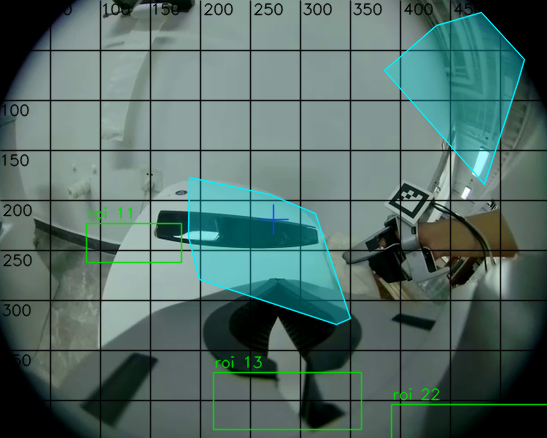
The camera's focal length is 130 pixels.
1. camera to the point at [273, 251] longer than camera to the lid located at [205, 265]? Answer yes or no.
Yes.
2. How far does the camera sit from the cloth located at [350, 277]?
The depth is 206 millimeters.
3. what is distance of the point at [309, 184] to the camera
Approximately 541 millimeters.
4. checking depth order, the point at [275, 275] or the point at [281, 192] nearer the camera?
It looks like the point at [275, 275] is nearer.
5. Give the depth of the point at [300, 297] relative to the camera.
76 millimeters.
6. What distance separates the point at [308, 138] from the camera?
Somewhere near 425 millimeters.
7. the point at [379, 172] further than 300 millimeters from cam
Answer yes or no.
Yes.
